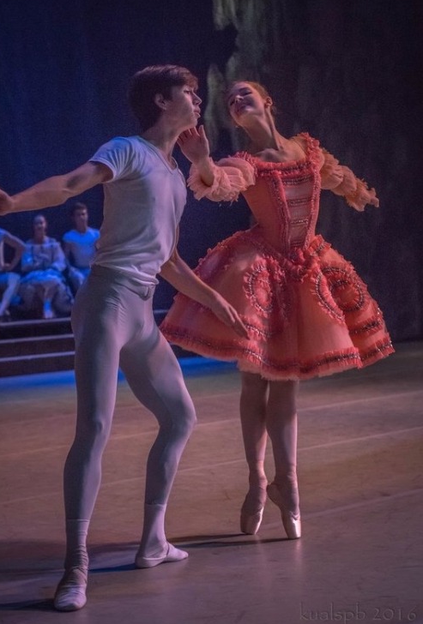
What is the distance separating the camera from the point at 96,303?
4.97m

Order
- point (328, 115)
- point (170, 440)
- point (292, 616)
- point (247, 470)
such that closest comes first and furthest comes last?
point (292, 616), point (170, 440), point (247, 470), point (328, 115)

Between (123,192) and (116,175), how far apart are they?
6.3 inches

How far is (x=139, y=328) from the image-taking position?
514 centimetres

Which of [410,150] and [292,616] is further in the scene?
[410,150]

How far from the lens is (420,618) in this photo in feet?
14.5

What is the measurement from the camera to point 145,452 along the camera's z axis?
346 inches

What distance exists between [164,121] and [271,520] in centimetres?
174

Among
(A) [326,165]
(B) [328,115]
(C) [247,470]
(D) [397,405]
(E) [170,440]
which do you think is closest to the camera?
(E) [170,440]

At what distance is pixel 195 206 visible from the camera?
1795 cm

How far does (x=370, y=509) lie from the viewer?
6.51 metres

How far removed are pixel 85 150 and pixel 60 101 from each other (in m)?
0.57

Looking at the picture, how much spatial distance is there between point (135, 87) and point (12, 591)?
1440mm

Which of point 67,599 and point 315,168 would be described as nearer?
point 67,599

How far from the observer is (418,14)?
1846cm

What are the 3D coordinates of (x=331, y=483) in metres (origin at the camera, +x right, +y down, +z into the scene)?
(0.47, 0.67, 7.33)

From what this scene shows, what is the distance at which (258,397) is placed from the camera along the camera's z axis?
6.09m

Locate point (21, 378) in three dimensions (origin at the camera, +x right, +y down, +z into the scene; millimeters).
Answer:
(-1473, 516, 14577)

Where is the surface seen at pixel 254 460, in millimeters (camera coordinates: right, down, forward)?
(139, 482, 6079)

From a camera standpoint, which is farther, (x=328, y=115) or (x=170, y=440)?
(x=328, y=115)

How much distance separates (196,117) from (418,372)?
8.34m

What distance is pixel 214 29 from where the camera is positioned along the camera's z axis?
1744cm

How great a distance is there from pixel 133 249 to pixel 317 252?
1288mm
